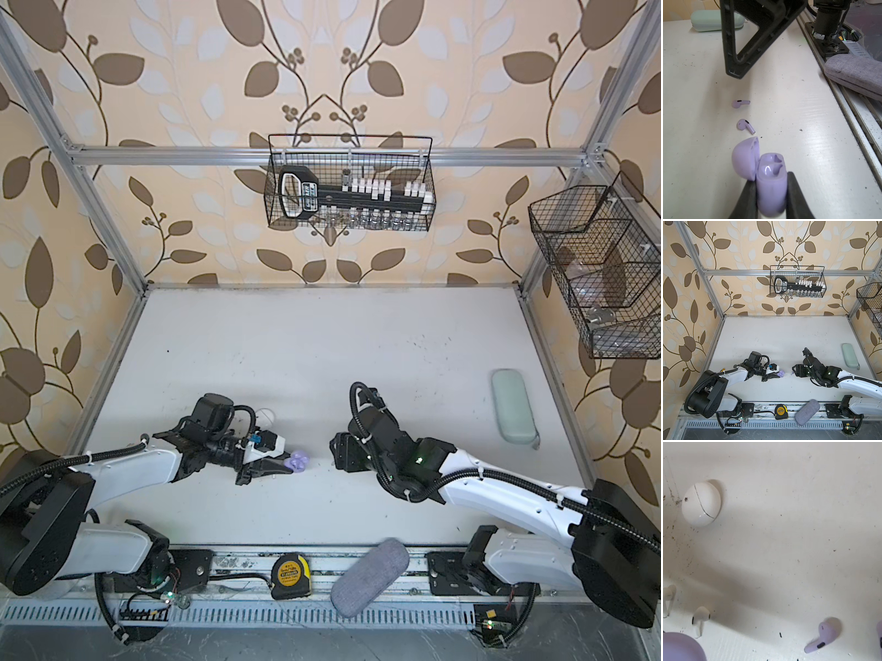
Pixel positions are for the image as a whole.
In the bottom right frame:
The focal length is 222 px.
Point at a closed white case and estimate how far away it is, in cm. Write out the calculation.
Pixel: (701, 503)
Opposite edges: (681, 504), (721, 504)
Size in the image = 721 - 681 = 40 px
Actual size ≈ 4.7 cm
Depth = focal length × actual size / size in the image = 222 × 4.7 / 40 = 26.1 cm
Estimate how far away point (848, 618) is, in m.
0.182
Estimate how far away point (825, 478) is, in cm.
21.2
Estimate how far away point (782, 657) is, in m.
0.200
